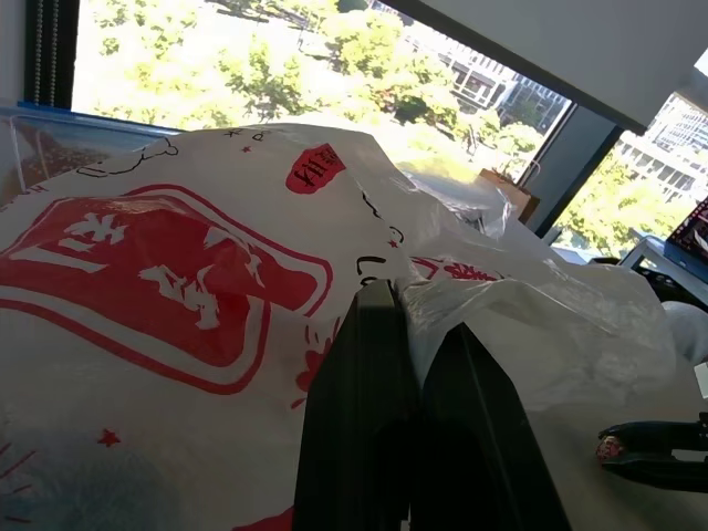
Seen from the camera, the surface at x=143, y=354 lies at a depth of 0.09 metres.
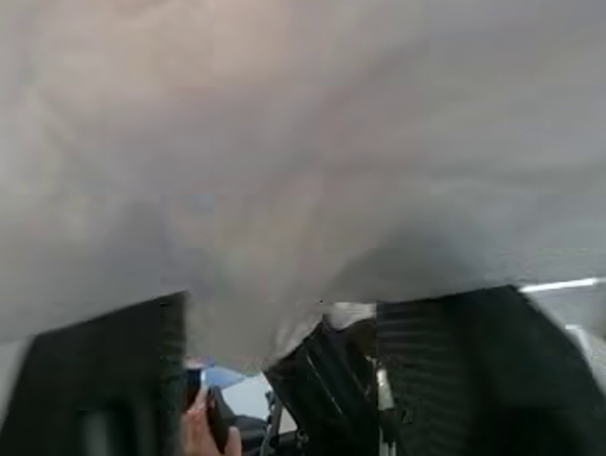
Seen from the camera, the surface at x=498, y=338 lies at a depth of 0.07 metres.
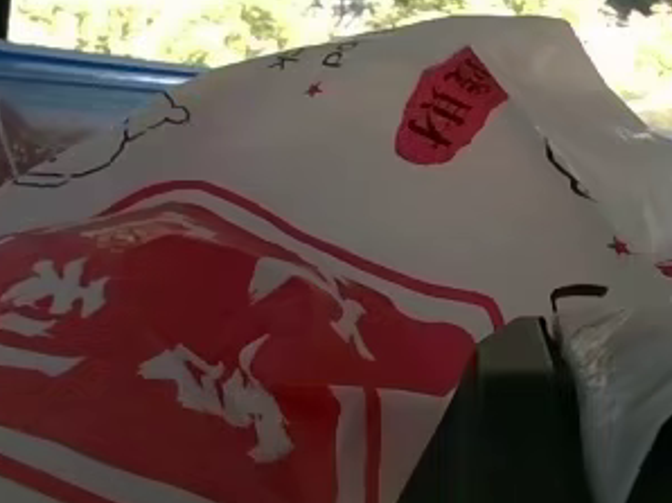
Seen from the camera, the surface at x=75, y=246 lies at a depth of 0.14 metres.
